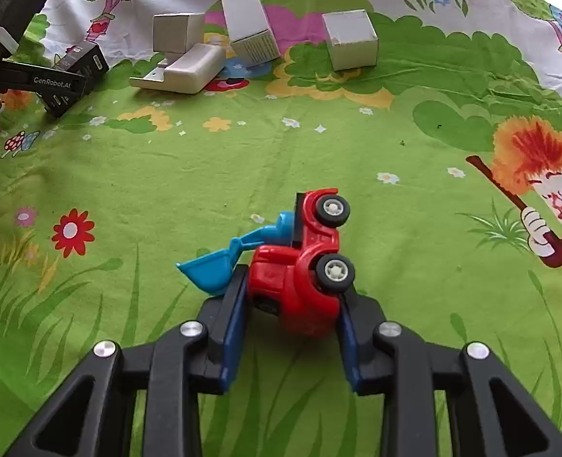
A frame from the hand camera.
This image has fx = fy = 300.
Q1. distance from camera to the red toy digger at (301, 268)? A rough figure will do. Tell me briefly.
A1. From the lens, the red toy digger at (301, 268) is about 0.09 meters away.

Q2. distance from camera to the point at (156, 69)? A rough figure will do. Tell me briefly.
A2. From the lens, the point at (156, 69) is about 0.26 meters away.

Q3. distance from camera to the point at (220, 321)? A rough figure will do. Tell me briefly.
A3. From the lens, the point at (220, 321) is about 0.08 meters away.

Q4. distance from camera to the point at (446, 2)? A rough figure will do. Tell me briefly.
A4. From the lens, the point at (446, 2) is about 0.21 meters away.

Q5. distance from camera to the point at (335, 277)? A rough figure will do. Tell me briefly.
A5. From the lens, the point at (335, 277) is about 0.09 meters away.

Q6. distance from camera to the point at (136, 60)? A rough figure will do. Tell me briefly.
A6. From the lens, the point at (136, 60) is about 0.27 meters away.

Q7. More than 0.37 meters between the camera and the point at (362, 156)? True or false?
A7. False

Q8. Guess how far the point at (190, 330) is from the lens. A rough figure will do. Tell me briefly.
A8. Measured from the camera, the point at (190, 330) is 0.08 meters away.

